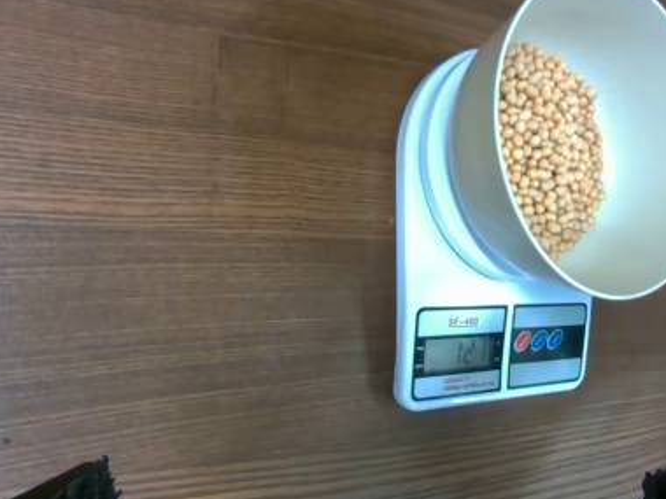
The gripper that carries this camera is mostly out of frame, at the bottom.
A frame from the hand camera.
[request] How far is the scale at column 491, row 323 from me, looking through this camera? Round it. Use a full sentence.
[reply] The range from the camera to the scale at column 491, row 323 is 0.35 m.
[request] What movement along the gripper's own three axes takes its tips to the white bowl at column 596, row 21? Round it. Use a full sentence.
[reply] To touch the white bowl at column 596, row 21, the robot must shift its gripper 0.11 m to the right, 0.07 m up and 0.28 m forward.
[request] Whether the scale at column 491, row 323 is to the gripper's right. Yes or no?
[reply] yes
